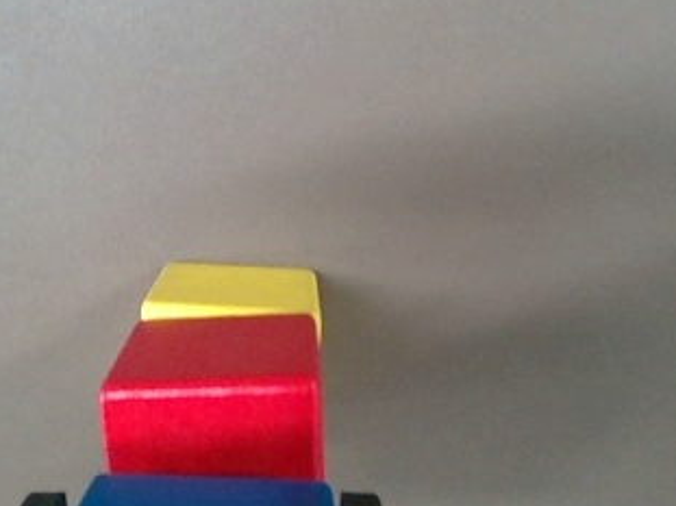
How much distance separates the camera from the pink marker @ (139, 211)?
I can't answer that: there isn't a pink marker in the photo.
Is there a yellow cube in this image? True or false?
True
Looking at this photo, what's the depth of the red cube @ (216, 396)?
Approximately 0.180 metres
